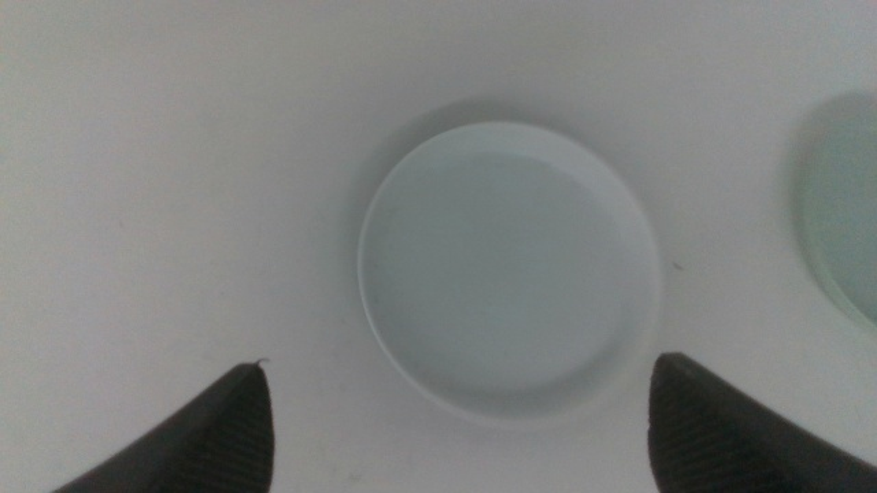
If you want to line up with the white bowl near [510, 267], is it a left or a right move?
Right
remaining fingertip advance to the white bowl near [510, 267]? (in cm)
25.3 cm
